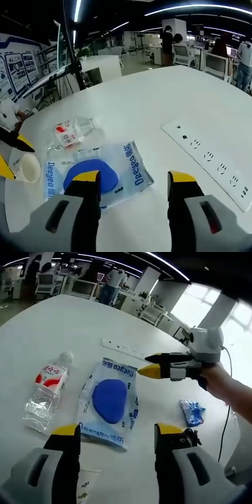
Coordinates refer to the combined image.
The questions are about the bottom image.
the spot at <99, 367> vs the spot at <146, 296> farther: the spot at <146, 296>
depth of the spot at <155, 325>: 2.6 m
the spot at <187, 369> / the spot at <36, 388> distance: 0.3 m
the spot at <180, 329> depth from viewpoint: 2.7 m
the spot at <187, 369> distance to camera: 0.2 m
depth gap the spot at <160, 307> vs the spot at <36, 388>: 2.3 m
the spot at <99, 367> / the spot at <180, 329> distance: 3.2 m
